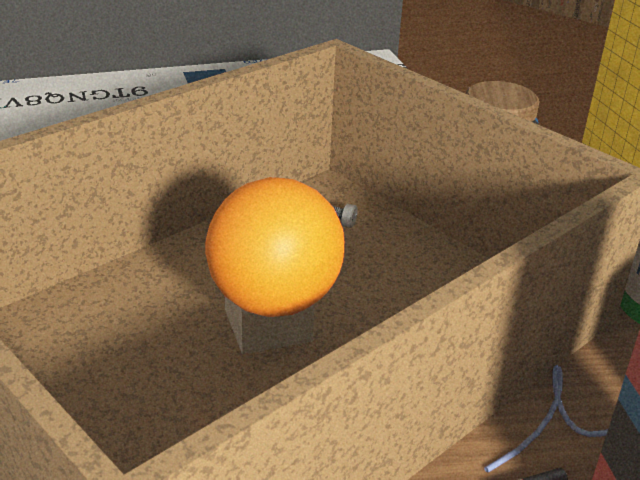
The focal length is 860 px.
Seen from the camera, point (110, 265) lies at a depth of 25.5in.
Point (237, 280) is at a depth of 19.2in.
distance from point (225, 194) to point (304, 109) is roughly 3.9in
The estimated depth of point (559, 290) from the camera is 20.6in.
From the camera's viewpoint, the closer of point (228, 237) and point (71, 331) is point (228, 237).
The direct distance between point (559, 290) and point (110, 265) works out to 12.9in.
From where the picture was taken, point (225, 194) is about 27.8in away.
